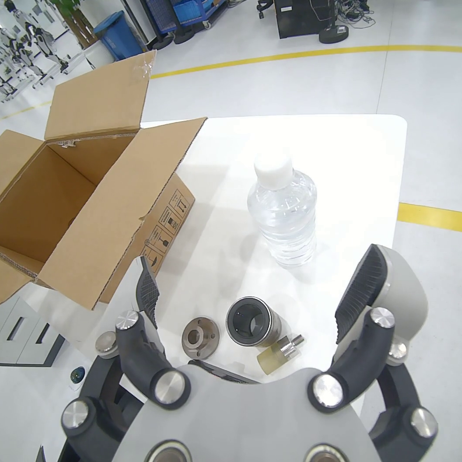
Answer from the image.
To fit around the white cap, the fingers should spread 0.027 m.
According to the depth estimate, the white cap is 0.156 m from the camera.
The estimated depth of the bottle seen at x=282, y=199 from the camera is 0.180 m.
